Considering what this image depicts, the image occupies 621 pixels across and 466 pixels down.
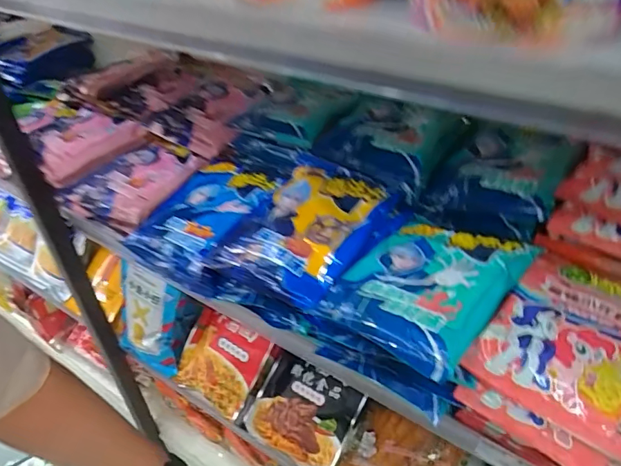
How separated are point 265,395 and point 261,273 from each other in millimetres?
374

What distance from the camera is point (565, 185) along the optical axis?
375 millimetres

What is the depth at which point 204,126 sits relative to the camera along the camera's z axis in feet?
1.987

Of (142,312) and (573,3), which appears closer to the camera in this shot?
(573,3)

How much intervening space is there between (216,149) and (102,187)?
147 millimetres

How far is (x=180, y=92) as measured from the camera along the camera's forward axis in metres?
0.711

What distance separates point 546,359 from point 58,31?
3.457 feet

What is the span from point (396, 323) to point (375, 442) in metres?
0.382

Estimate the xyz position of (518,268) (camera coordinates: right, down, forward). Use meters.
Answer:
(0.165, 0.028, 0.361)

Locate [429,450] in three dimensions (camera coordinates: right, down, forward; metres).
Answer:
(0.162, 0.296, 0.620)

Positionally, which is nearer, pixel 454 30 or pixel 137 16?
pixel 454 30

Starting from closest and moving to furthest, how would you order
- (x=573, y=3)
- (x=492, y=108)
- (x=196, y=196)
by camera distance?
(x=573, y=3)
(x=492, y=108)
(x=196, y=196)

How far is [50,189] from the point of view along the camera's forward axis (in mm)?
635

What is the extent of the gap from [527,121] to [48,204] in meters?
0.632

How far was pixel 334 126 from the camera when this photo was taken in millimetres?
531

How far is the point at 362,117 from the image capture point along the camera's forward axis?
522 mm

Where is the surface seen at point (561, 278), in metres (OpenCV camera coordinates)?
(0.198, 0.036, 0.359)

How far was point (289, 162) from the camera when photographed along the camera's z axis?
542 millimetres

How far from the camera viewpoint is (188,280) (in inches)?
18.43

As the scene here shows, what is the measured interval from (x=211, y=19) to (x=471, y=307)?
0.284 m

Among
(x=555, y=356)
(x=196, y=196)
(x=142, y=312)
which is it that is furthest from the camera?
(x=142, y=312)

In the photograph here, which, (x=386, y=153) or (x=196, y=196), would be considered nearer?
(x=386, y=153)

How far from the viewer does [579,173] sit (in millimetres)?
364
